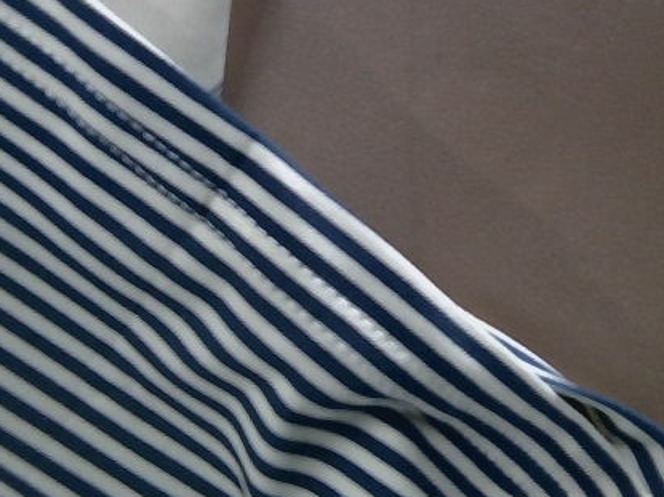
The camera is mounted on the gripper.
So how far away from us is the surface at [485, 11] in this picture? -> Depth: 6.2 inches.
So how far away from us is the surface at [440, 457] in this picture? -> Depth: 5.8 inches.
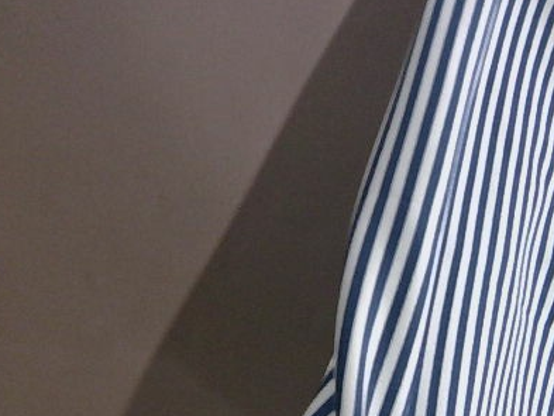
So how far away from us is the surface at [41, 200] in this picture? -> Depth: 9.3 inches.
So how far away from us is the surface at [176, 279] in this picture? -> Depth: 9.3 inches.
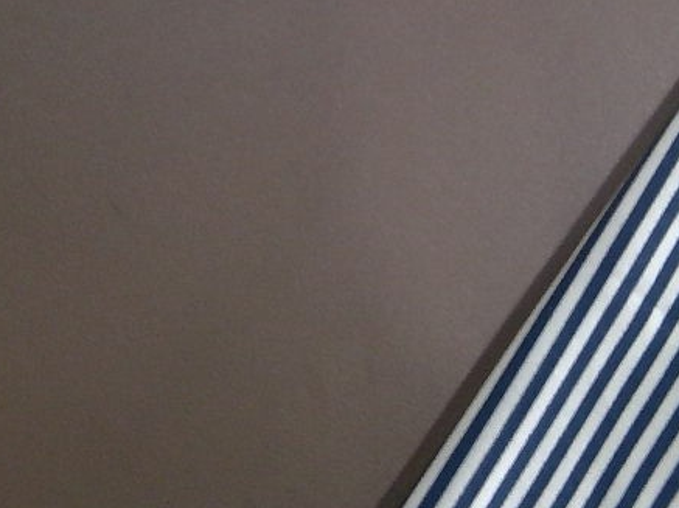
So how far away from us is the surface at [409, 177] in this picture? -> Depth: 6.8 inches.
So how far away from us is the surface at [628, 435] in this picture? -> Depth: 6.4 inches.
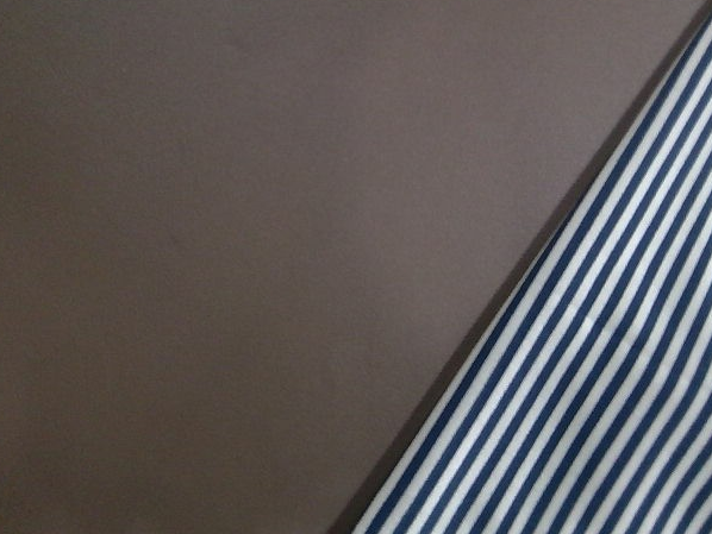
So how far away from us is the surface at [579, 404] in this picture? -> Depth: 6.5 inches.
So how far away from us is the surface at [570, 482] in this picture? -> Depth: 6.4 inches.
